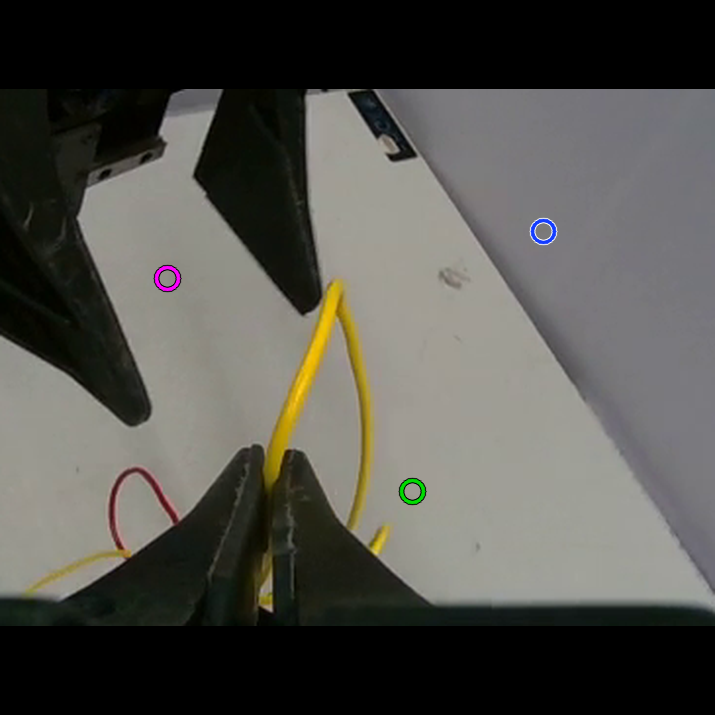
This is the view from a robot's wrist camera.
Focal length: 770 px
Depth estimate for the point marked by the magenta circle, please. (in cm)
66.7
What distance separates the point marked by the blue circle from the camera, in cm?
71.7
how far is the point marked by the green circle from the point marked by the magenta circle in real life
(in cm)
28.0
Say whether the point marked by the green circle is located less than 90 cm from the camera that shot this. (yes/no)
Yes
